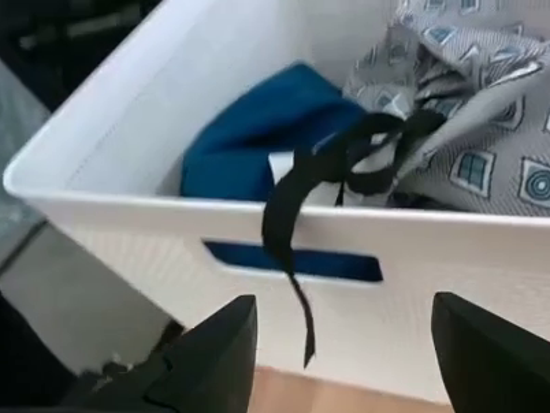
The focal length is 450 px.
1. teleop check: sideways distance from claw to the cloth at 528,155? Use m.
0.069 m right
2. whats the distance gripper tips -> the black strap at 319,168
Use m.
0.074 m
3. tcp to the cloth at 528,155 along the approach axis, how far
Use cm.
6.9 cm
